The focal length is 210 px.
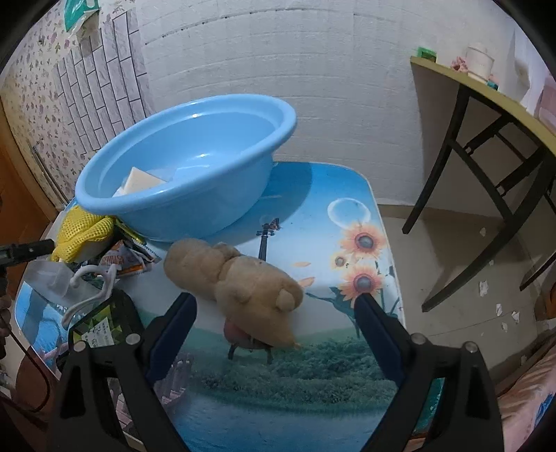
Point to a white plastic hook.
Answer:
(106, 286)

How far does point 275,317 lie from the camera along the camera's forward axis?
0.123 metres

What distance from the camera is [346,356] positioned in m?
0.131

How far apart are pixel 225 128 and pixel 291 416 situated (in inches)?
13.38

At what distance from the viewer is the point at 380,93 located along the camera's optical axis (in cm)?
51.3

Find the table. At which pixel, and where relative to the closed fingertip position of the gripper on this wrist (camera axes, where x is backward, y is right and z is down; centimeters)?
[347,347], offset (-0.6, 5.2, 4.7)

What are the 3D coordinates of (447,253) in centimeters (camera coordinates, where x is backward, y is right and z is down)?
(-77.7, 82.2, 8.8)

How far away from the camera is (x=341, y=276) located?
17.6 centimetres

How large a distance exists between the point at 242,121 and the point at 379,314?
28.3cm

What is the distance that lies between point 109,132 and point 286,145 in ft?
2.675

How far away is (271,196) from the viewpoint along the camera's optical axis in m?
0.247

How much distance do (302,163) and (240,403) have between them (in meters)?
0.291

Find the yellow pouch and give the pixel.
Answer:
[81,233]

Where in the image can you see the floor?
[487, 288]

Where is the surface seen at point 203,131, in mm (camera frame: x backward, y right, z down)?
(-286, -111, -158)

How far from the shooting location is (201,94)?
0.582 metres

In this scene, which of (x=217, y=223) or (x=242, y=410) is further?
(x=217, y=223)

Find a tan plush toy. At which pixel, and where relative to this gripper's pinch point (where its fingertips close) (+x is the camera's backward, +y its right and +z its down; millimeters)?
(236, 278), offset (0, -26, -10)

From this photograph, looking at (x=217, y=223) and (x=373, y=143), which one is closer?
(x=217, y=223)

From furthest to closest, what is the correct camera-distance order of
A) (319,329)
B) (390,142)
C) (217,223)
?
(390,142) > (217,223) > (319,329)

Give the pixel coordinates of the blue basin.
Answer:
(187,173)

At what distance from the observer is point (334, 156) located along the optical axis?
0.741 meters

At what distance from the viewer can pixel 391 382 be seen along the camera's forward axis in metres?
0.112
